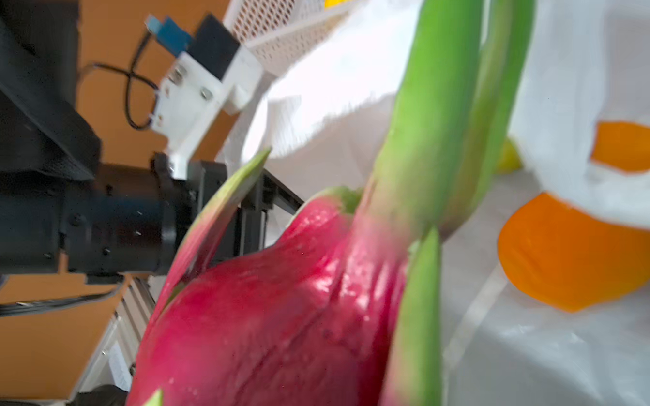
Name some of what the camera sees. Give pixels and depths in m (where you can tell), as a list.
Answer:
- orange [573, 264]: 0.222 m
- pink-red dragon fruit [267, 344]

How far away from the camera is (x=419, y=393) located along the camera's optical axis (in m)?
0.07

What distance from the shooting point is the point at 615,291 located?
0.22 meters

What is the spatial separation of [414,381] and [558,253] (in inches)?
7.90

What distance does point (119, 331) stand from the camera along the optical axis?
1.789 feet

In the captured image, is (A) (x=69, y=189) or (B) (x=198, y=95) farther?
(B) (x=198, y=95)

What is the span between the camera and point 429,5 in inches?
2.77

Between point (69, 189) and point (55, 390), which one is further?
point (55, 390)

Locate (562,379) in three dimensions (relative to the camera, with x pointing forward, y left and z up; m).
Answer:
(0.241, -0.153, -0.110)

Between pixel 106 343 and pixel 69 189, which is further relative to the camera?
pixel 106 343

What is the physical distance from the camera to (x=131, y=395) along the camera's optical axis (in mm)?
63

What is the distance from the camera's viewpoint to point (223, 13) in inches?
21.84

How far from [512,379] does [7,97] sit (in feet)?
1.05

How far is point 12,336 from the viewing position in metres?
0.47

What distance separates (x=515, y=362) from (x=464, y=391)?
0.134 feet

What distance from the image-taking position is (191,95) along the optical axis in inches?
7.41

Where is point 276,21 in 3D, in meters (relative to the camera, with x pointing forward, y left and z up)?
(0.565, 0.088, 0.288)
